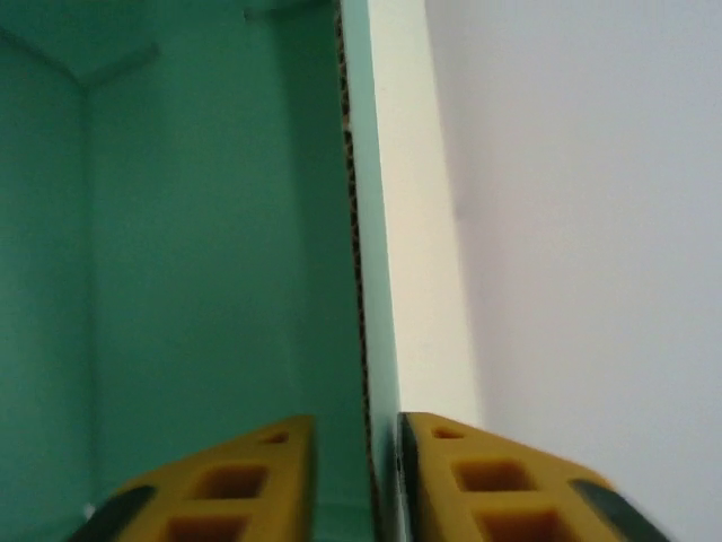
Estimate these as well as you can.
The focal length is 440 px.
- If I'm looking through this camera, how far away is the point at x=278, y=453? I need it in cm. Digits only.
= 7.4
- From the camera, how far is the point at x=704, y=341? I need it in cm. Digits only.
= 40.5
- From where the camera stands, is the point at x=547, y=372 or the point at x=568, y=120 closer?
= point at x=568, y=120
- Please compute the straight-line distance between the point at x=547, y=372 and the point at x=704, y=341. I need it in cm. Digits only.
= 14.5
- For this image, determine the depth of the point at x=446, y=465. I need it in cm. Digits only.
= 6.9
